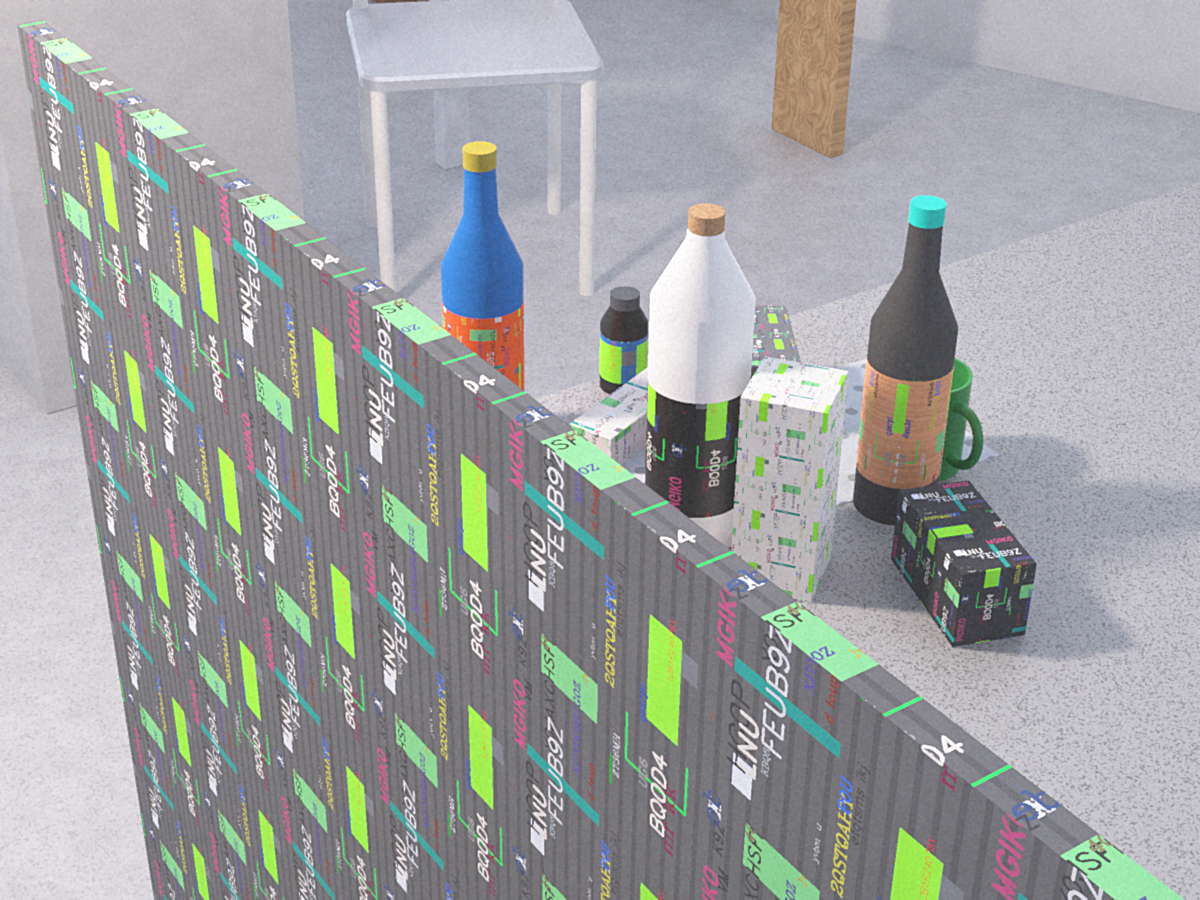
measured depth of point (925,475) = 5.4 feet
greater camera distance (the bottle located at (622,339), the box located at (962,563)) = the bottle
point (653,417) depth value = 5.2 feet
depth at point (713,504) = 5.3 feet
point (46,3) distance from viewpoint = 9.3 feet
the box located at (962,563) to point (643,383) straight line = 1.4 feet
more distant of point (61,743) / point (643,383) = point (61,743)
